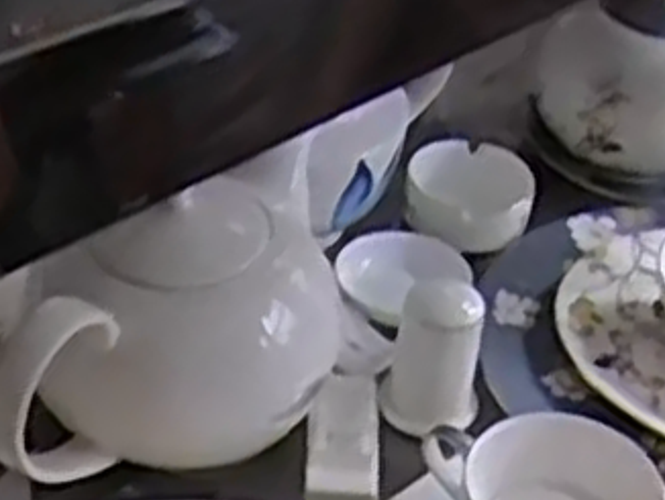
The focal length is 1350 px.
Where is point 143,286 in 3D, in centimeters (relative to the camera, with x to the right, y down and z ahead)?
(-8.2, 1.6, 59.4)

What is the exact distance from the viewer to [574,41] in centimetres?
86.7

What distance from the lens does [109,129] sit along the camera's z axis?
209.3 centimetres

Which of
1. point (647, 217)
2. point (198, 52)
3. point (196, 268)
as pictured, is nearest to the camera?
point (196, 268)

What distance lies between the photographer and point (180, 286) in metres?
0.61

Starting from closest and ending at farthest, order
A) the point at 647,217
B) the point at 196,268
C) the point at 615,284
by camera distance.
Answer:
the point at 196,268, the point at 615,284, the point at 647,217

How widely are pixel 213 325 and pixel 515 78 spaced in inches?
14.15

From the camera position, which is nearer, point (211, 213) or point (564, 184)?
point (211, 213)

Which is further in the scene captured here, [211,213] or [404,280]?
[404,280]

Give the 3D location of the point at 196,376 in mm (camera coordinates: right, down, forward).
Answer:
(-60, 56, 603)

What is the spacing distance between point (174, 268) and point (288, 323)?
64 mm

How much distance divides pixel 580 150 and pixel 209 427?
1.215ft

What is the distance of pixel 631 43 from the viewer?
33.01 inches

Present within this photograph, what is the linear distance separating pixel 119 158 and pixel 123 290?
1561mm

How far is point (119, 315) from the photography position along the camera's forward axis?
58.6 cm

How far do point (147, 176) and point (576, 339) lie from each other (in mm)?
1493

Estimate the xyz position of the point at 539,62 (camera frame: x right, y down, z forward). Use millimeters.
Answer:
(134, -122, 880)

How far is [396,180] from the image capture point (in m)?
0.79

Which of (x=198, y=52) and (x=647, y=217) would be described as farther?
(x=198, y=52)

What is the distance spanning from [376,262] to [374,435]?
0.14m

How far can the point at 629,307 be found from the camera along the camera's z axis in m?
0.75

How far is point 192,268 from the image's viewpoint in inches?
24.16

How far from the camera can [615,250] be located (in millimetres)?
789
